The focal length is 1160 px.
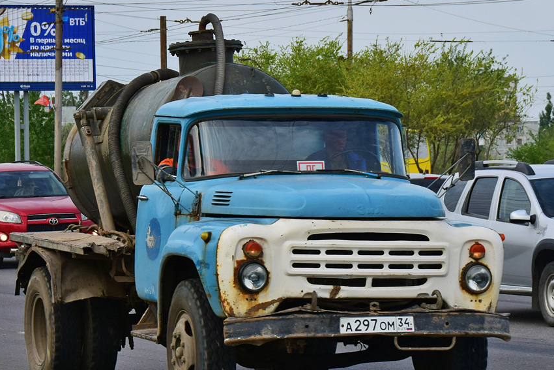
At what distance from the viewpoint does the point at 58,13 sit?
36.0 m

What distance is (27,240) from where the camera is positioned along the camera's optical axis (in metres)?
9.70

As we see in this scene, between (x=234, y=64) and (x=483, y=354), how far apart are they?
11.3 feet

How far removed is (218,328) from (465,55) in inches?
1906

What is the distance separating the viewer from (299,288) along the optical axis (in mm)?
6592

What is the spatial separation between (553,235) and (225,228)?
6791 mm

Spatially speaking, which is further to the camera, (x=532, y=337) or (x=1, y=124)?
(x=1, y=124)

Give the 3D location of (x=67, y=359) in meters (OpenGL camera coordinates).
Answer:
(-1.60, -1.33, -8.88)

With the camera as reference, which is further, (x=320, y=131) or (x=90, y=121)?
(x=90, y=121)

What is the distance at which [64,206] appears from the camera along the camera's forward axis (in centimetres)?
2177

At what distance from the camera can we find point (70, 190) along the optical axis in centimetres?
1056

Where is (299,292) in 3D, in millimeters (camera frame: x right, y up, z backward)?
(128, -610, -6585)

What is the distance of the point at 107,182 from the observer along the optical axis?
376 inches

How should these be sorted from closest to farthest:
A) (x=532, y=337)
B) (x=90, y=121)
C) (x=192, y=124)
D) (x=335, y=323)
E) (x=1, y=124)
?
(x=335, y=323), (x=192, y=124), (x=90, y=121), (x=532, y=337), (x=1, y=124)

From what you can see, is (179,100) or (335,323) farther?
(179,100)

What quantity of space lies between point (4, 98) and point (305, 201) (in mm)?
73856

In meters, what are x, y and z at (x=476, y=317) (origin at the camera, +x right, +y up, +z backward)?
(1.17, -0.77, -6.76)

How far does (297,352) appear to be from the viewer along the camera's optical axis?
6.93 m

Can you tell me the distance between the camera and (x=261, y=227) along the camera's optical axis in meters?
6.60

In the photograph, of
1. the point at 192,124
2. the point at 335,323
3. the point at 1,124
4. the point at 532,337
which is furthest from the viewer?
the point at 1,124

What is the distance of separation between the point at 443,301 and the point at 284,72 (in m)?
51.0

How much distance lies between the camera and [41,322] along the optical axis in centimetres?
940

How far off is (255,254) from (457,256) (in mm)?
1235
